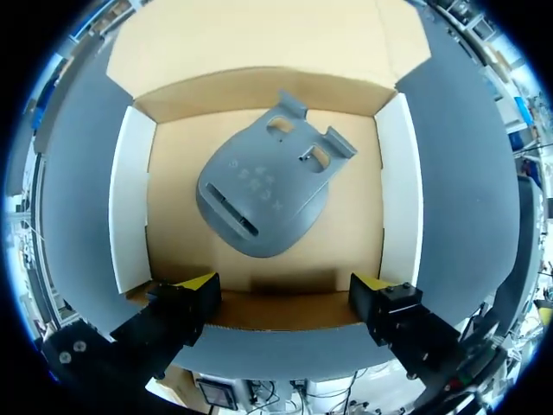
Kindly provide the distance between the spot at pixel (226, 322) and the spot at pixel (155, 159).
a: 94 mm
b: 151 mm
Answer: b
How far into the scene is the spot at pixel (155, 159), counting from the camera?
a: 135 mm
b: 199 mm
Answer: a
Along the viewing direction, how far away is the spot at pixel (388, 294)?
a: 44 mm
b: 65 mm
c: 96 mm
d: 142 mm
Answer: b
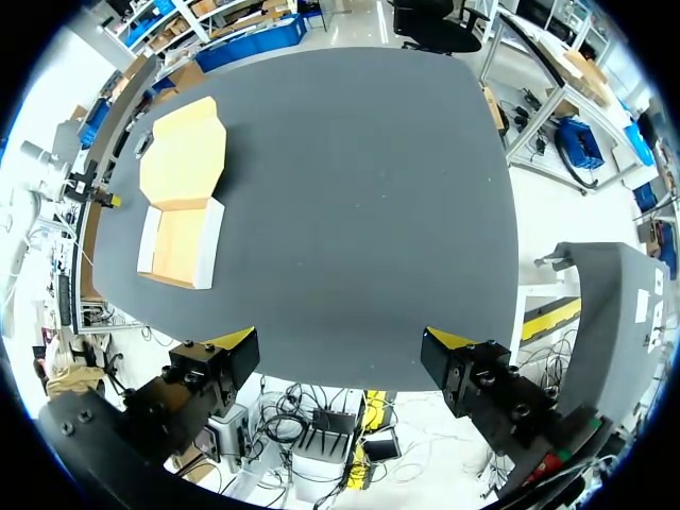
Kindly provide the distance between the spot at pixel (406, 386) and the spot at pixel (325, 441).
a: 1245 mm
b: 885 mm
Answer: b
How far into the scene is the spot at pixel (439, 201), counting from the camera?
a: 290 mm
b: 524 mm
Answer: a
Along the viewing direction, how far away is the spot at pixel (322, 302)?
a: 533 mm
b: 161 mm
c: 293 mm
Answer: c
